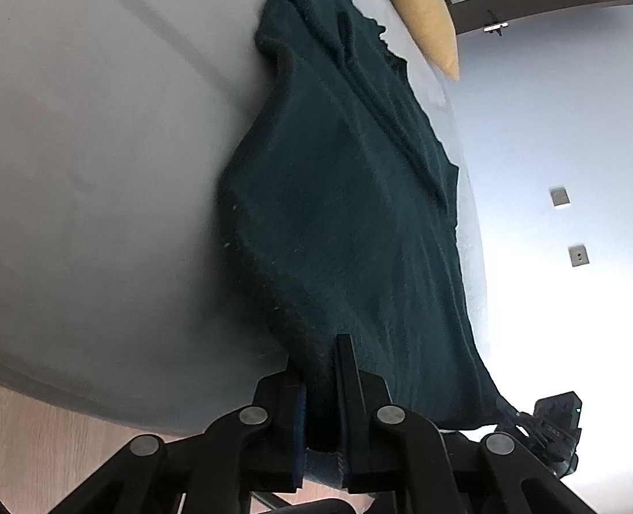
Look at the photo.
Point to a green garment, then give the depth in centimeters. column 349, row 206, 26.1 cm
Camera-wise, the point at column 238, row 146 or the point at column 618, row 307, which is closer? the point at column 238, row 146
